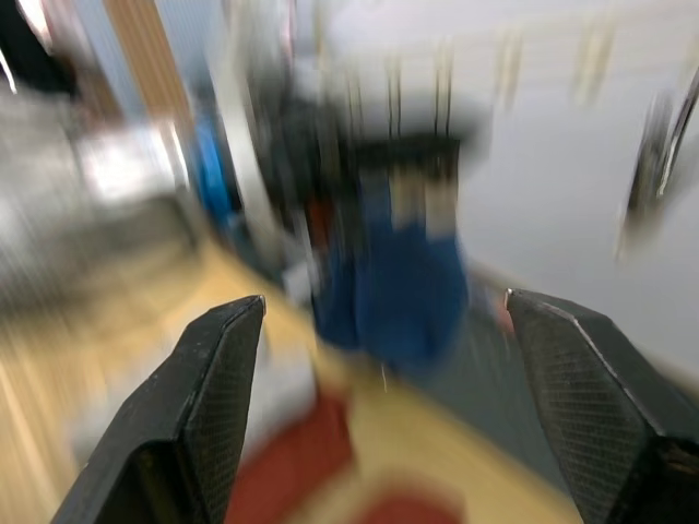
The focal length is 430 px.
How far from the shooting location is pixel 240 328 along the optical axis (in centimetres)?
8.7

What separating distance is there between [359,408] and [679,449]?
1.048ft

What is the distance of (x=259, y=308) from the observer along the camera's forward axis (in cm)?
10.3

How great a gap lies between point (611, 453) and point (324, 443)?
0.954 feet

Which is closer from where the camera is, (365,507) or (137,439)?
(137,439)

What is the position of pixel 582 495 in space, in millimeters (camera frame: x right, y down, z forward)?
(40, 41, 72)

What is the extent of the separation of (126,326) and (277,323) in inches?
7.02

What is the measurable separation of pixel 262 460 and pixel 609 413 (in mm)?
304

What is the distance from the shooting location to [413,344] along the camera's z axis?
0.344 m

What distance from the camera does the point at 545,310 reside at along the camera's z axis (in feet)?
0.285

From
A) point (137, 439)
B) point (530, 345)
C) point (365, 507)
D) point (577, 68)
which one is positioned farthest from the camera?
point (577, 68)

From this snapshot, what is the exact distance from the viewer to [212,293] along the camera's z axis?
0.498 meters

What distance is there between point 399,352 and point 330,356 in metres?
0.082

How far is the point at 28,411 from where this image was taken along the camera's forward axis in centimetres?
39.1

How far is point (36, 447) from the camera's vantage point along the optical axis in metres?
0.359

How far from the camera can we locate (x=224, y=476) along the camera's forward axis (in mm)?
74

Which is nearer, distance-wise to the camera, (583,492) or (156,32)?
(583,492)

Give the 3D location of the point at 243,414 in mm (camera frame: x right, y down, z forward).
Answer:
(-22, 32, 86)

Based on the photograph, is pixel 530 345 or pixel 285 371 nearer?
pixel 530 345

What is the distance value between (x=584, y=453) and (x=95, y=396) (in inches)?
17.31

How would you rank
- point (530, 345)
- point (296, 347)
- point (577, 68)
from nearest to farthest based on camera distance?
point (530, 345) → point (296, 347) → point (577, 68)

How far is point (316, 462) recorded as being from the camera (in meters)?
0.315

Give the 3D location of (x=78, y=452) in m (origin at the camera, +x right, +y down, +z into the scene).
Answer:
(-0.216, 0.154, 0.333)
